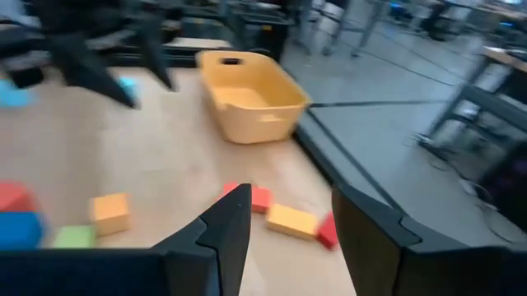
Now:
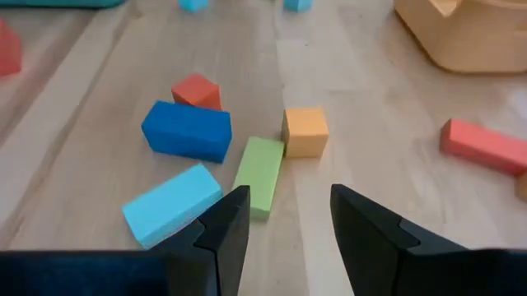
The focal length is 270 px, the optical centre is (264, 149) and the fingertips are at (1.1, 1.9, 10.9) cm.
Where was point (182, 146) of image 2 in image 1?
out of view
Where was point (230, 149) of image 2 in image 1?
[44, 240]
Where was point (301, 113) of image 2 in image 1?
[108, 200]
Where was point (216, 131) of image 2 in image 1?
[23, 231]
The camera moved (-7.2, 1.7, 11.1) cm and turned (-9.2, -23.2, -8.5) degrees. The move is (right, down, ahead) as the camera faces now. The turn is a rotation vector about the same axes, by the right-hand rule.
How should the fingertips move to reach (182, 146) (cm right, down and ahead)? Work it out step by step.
Same point in image 1: out of view, so can't triangulate
Depth by eye ≈ 20.6 cm
Right of the camera = (x - centre x) * depth / focal length = (182 - 264) * 20.6 / 270 = -6.3 cm
Down from the camera = (y - centre y) * depth / focal length = (146 - 149) * 20.6 / 270 = -0.2 cm
From the fingertips = (right, down, depth) - fingertips = (-6.3, -0.2, 20.6) - (1.1, 1.9, 10.9) = (-7.4, -2.1, 9.7) cm
Is that point where the fingertips would close? no
